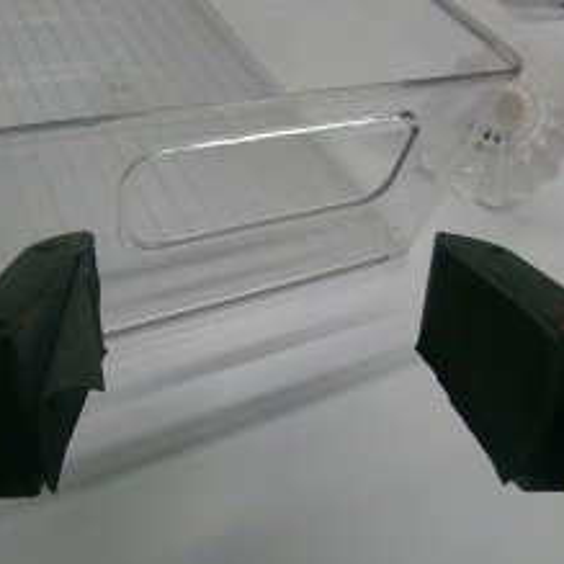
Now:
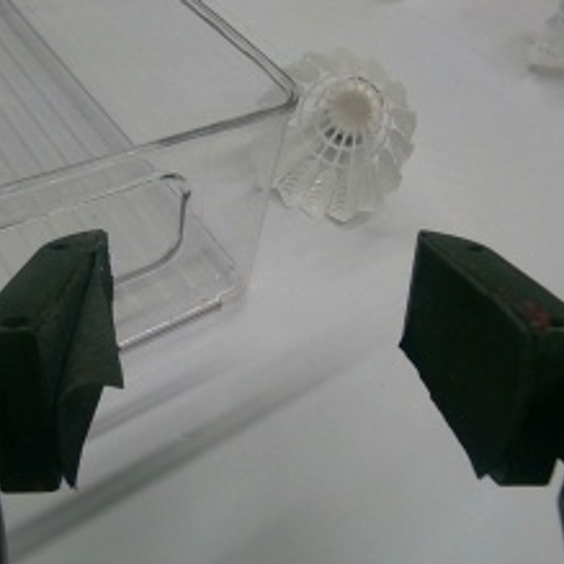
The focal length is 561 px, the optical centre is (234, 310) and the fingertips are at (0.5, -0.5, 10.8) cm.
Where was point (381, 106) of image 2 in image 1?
[537, 107]
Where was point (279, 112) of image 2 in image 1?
[503, 77]
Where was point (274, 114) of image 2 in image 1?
[498, 78]
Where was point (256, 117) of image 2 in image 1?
[484, 78]
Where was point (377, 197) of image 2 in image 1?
[528, 187]
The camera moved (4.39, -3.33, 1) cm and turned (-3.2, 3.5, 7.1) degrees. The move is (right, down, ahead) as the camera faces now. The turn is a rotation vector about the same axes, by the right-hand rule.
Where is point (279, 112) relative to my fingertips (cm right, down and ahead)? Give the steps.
Same point in image 1: (503, 77)
Lens distortion: small
Without the rotation = (503, 77) rotated by (3.2, -3.5, -7.1) degrees = (436, 16)
Parallax in x = 436 - 279 = 157 px
Pixels from centre = 436 - 234 = 202 px
Depth = (focal length · move right - pixels from centre · move ahead) / parallax = (561 · 4.39 - 202 · 1) / 157 = (2462.79 - 202) / 157 = 2260.79 / 157 = 14.4 cm
Right of the camera = (x - centre x) · depth / focal length = (279 - 234) · 14.4 / 561 = 1.2 cm
Down from the camera = (y - centre y) · depth / focal length = (112 - 310) · 14.4 / 561 = -5.1 cm
Offset = (right, down, depth) - fingertips = (1.2, -5.1, 14.4) - (0.5, -0.5, 10.8) = (0.7, -4.6, 3.6) cm
Would closing now pinch that exact spot? no
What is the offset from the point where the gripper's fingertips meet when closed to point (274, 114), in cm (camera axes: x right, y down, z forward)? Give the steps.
Same point in image 1: (498, 78)
Lens distortion: small
Without the rotation = (498, 78) rotated by (3.2, -3.5, -7.1) degrees = (431, 18)
Parallax in x = 431 - 274 = 157 px
Pixels from centre = 431 - 234 = 197 px
Depth = (focal length · move right - pixels from centre · move ahead) / parallax = (561 · 4.39 - 197 · 1) / 157 = (2462.79 - 197) / 157 = 2265.79 / 157 = 14.4 cm
Right of the camera = (x - centre x) · depth / focal length = (274 - 234) · 14.4 / 561 = 1.0 cm
Down from the camera = (y - centre y) · depth / focal length = (114 - 310) · 14.4 / 561 = -5.0 cm
Offset = (right, down, depth) - fingertips = (1.0, -5.0, 14.4) - (0.5, -0.5, 10.8) = (0.5, -4.5, 3.6) cm
Would closing now pinch that exact spot? no
